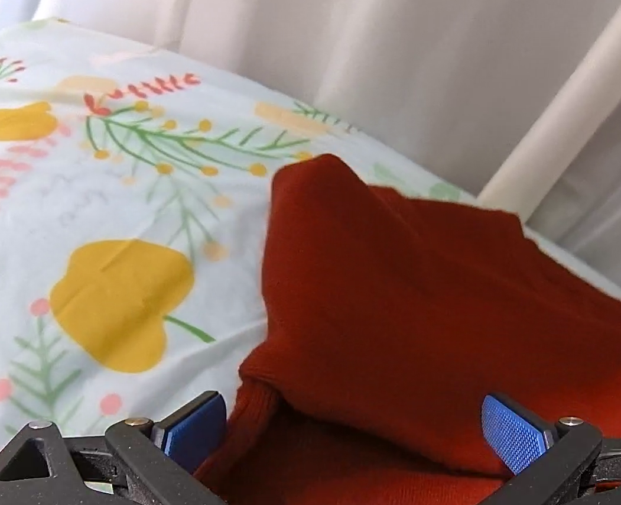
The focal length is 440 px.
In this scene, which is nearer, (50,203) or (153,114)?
(50,203)

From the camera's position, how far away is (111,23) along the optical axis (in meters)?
0.435

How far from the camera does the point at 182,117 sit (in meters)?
0.324

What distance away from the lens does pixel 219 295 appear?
0.705 feet

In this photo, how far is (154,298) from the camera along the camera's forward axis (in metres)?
0.200

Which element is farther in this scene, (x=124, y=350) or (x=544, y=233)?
(x=544, y=233)

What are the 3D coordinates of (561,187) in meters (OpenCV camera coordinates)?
(0.256, -0.072, 0.399)

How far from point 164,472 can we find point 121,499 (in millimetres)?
12

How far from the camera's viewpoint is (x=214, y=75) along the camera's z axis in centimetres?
39.5

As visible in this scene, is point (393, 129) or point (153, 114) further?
point (393, 129)

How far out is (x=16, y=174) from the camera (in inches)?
9.08

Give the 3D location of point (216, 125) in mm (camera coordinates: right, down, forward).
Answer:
(-74, -99, 328)

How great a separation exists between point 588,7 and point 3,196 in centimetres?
45.9

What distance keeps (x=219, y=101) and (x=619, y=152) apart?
384 millimetres

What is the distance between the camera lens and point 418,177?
1.199ft

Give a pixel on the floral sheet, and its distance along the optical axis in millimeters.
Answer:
(73, 229), 215 millimeters

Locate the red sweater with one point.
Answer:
[439, 306]

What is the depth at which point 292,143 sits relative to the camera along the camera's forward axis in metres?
0.339

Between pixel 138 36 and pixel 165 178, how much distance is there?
28.5 centimetres
